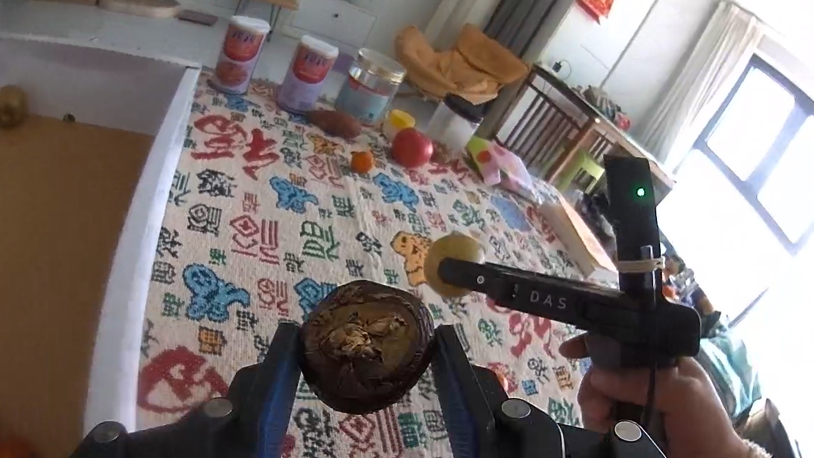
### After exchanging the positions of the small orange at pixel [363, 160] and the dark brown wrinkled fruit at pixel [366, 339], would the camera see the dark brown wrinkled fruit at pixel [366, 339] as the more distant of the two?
Yes

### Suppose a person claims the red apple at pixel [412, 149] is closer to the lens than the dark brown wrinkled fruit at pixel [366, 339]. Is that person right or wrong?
Wrong

